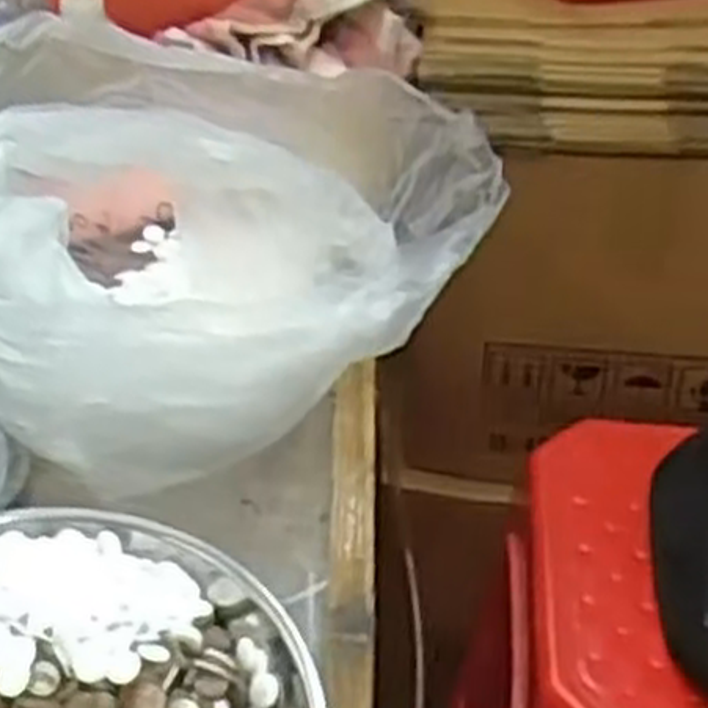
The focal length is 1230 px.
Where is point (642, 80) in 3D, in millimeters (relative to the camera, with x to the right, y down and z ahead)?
(194, -184, 829)

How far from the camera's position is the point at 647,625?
0.770 metres

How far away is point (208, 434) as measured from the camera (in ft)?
1.860

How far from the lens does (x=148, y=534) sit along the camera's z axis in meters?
0.529

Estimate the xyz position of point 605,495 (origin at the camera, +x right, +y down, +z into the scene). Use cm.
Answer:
(16.5, 9.2, 83.7)

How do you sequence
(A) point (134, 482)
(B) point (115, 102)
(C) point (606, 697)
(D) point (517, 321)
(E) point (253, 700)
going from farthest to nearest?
(D) point (517, 321) > (C) point (606, 697) > (B) point (115, 102) > (A) point (134, 482) > (E) point (253, 700)

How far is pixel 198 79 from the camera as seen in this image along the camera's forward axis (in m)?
0.608

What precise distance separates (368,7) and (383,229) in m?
0.235

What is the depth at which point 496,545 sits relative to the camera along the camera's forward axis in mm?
1046

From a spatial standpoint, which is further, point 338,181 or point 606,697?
point 606,697

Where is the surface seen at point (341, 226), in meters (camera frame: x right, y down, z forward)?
(-0.007, -0.066, 0.640)

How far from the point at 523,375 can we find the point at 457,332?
0.069 meters

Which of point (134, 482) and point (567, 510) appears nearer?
point (134, 482)

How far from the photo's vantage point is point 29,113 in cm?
59.8

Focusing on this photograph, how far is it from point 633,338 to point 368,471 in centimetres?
43.6

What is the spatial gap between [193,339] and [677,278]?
1.604 feet

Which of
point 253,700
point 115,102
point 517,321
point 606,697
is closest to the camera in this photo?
point 253,700

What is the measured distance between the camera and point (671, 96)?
0.829 metres

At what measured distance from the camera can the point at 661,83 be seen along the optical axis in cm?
83.0

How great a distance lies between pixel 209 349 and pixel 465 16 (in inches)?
16.14

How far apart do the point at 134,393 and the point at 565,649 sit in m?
0.340

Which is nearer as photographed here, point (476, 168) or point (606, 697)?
point (476, 168)

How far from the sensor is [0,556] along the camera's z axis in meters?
0.521
